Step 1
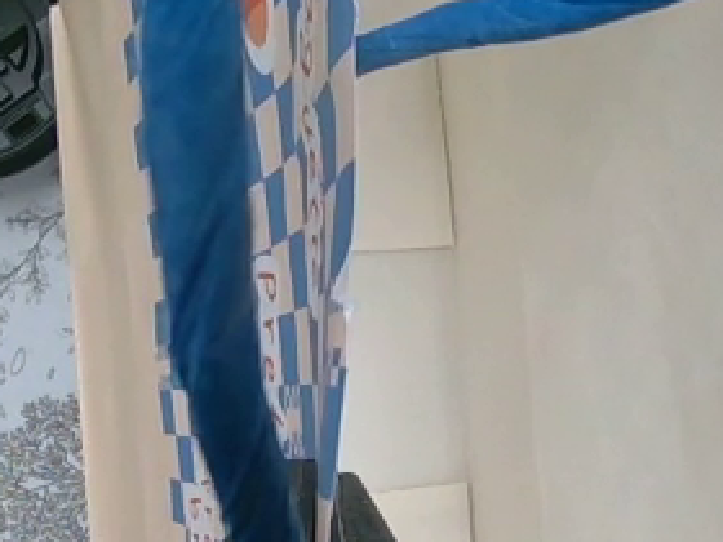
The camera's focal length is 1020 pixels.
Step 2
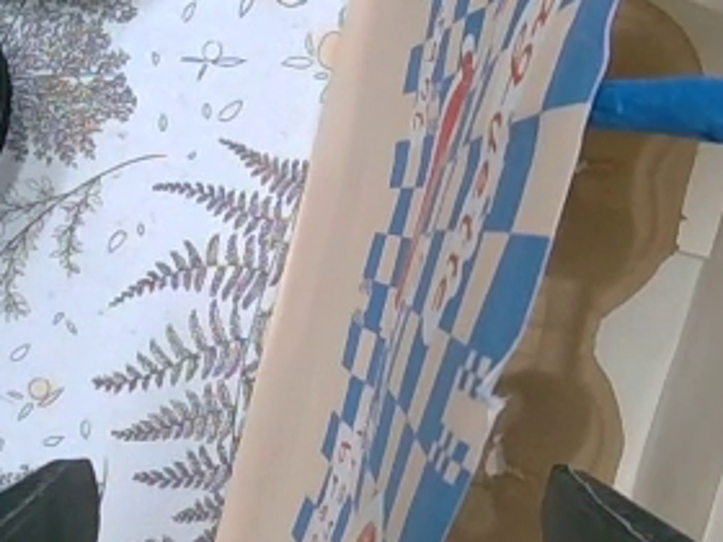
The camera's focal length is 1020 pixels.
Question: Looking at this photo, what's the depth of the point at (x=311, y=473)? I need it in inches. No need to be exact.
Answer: approx. 10 inches

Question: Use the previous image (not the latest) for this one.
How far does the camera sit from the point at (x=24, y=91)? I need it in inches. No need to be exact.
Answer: approx. 15 inches

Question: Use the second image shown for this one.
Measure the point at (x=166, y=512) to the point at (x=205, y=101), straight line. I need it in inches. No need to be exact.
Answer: approx. 6 inches

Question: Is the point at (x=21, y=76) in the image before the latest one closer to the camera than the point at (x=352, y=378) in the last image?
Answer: no

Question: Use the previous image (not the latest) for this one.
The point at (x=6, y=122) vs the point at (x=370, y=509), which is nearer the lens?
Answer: the point at (x=370, y=509)

